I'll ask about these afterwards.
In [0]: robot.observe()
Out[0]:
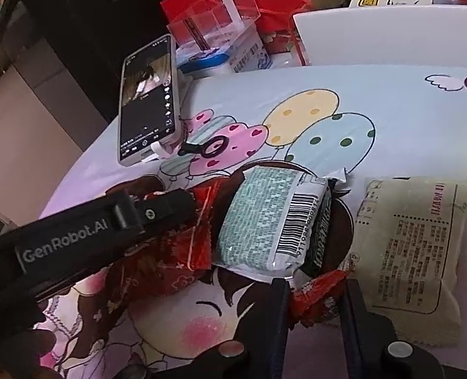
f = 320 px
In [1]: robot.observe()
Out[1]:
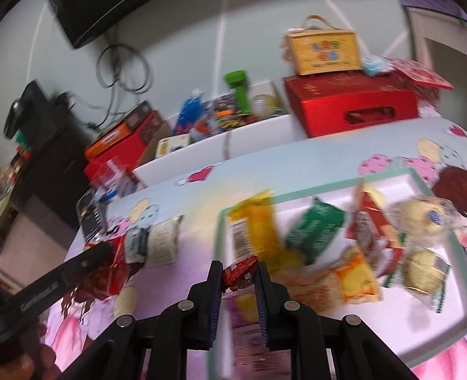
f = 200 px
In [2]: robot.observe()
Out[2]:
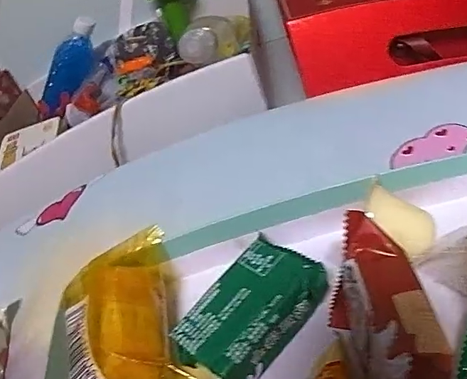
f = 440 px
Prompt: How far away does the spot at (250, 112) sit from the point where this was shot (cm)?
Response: 42.5

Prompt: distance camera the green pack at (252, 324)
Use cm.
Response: 19.2

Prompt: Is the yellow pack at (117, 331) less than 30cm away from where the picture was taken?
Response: Yes.

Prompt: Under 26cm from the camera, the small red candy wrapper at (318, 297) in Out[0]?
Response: Yes.

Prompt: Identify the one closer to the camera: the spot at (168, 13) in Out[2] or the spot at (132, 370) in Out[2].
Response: spot at (132, 370) in Out[2]

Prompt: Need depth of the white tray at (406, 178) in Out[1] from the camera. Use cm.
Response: 21.8

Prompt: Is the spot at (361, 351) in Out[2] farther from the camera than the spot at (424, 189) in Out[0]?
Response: Yes.

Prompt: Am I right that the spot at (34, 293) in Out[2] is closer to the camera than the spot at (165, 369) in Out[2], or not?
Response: No.

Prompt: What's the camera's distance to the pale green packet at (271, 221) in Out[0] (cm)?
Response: 16.1

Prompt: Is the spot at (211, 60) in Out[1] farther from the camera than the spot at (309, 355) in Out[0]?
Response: Yes.

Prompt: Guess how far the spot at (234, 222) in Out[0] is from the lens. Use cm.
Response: 17.4

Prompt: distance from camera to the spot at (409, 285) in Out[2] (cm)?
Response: 15.6

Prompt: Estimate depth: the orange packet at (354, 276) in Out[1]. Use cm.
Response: 14.7

